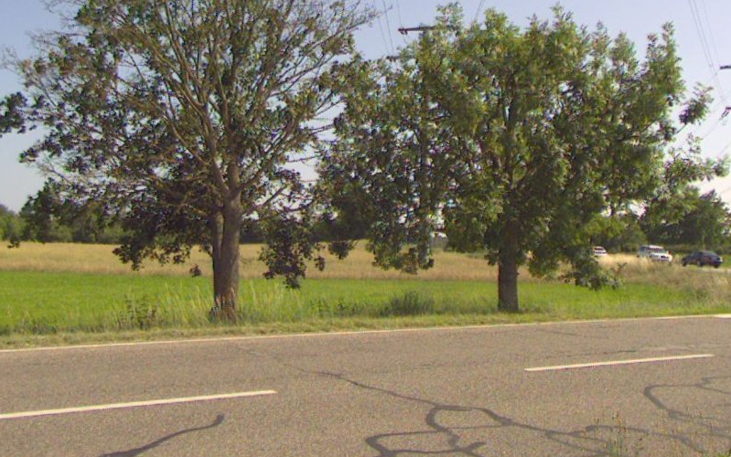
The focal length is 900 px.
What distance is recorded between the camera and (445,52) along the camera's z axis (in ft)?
54.6

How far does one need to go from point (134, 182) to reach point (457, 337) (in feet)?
22.9

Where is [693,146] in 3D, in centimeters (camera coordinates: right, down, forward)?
(628, -152, 1802)

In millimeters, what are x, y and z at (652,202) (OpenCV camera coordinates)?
(5689, -512, 18561)

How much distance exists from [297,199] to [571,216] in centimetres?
750

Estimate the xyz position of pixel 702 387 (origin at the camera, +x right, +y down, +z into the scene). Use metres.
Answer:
(3.00, 1.37, 8.40)

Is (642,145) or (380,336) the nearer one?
(380,336)

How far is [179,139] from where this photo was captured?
1361 cm

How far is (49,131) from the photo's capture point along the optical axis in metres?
15.3

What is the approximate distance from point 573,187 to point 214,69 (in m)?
8.15

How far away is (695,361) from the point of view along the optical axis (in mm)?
9988

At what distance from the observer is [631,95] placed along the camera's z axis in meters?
18.2

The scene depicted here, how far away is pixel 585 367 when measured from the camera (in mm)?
9410

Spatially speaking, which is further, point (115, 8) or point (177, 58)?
point (177, 58)

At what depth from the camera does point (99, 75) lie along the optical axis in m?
14.8

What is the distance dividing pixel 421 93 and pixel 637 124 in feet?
13.7

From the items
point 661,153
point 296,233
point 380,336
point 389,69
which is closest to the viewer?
point 380,336

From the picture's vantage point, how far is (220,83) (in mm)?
13992

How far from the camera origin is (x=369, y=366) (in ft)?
29.5

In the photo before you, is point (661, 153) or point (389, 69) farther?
point (661, 153)

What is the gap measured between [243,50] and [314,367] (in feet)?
22.3

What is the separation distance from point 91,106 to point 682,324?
9958 mm

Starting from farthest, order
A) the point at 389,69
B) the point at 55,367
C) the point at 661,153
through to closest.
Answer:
the point at 661,153, the point at 389,69, the point at 55,367
